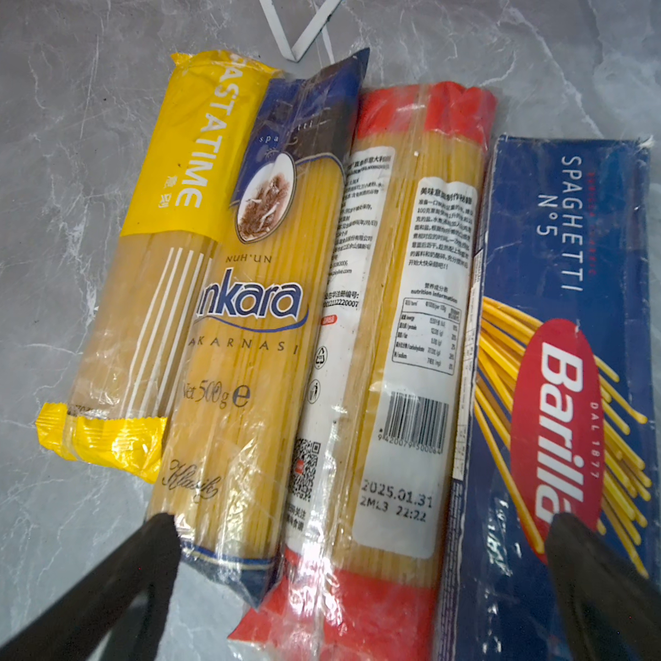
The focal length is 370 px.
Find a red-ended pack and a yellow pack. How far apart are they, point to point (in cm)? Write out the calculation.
Red-ended pack: pixel (348, 604), depth ≈ 14.2 cm
Yellow pack: pixel (110, 423), depth ≈ 18.2 cm
Gap in the image plane ≈ 13.0 cm
Depth gap = 18.2 − 14.2 = 4.0 cm
Straight-line distance = √(gap in the image plane² + depth gap²) = √(13.0² + 4.0²) = 13.6 cm
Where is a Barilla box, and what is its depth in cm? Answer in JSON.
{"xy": [554, 448], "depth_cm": 13.5}
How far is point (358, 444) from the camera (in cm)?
15.9
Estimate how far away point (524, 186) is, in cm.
17.6
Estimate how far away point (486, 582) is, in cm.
13.0
